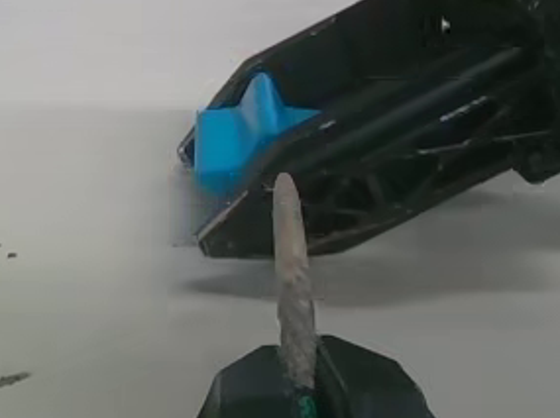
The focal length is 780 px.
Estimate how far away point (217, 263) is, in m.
0.180
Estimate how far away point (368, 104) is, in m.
0.151
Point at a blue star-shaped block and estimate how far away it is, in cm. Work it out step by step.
Pixel: (232, 136)
Edge pixels: (195, 170), (277, 94)
Size in the image = √((277 − 195)² + (170 − 94)²) = 112 px
Real size ≈ 2.6 cm
Depth = focal length × real size / size in the image = 780 × 2.6 / 112 = 18.1 cm
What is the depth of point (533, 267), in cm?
17.9
